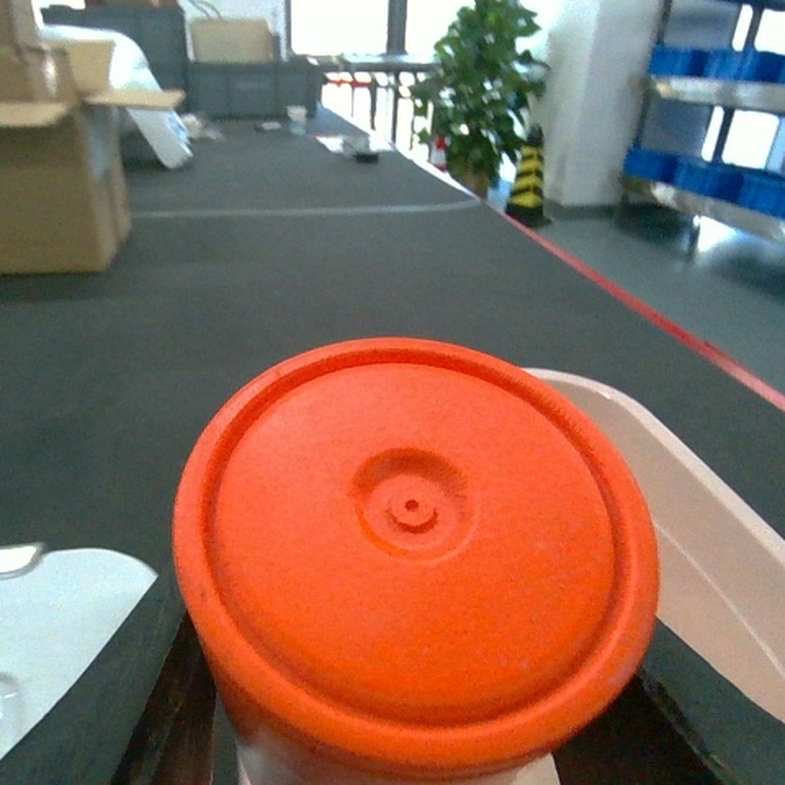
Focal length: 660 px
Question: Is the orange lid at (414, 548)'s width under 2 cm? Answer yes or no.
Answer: no

